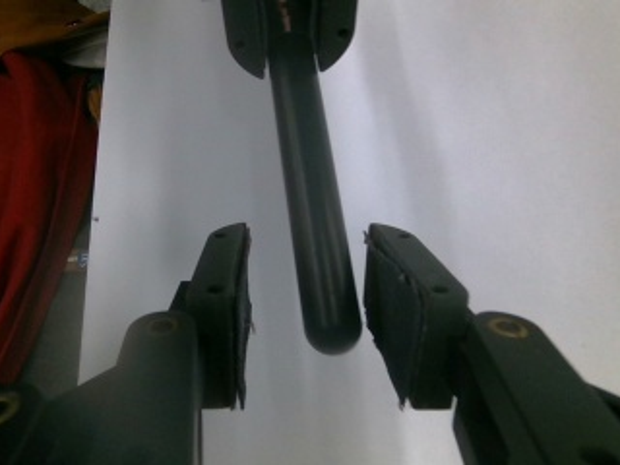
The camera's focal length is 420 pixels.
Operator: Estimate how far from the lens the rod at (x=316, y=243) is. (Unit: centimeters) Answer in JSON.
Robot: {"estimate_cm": 9.9}
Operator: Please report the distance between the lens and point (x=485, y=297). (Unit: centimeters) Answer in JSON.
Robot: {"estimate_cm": 15.3}
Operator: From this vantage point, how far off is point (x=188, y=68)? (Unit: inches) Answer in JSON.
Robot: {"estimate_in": 7.0}
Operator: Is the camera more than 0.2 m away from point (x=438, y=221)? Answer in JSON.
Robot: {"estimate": false}
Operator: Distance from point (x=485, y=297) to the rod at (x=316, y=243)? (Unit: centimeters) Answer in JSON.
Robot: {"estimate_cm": 8.2}
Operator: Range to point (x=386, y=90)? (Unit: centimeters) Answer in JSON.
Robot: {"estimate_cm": 17.0}
